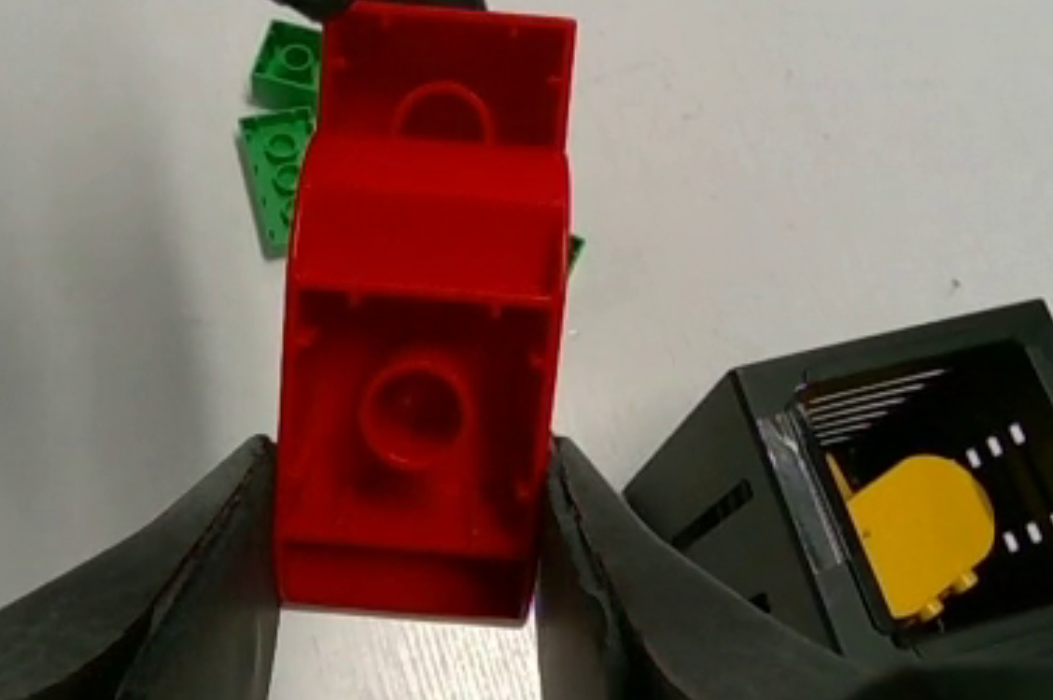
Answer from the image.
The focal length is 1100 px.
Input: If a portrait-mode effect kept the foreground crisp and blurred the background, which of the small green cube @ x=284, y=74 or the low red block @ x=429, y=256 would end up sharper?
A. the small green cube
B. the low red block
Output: B
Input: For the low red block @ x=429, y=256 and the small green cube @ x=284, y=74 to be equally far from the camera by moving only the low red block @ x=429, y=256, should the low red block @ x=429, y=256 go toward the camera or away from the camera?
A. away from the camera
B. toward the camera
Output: A
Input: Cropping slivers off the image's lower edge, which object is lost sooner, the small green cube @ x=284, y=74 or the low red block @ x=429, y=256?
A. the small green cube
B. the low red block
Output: B
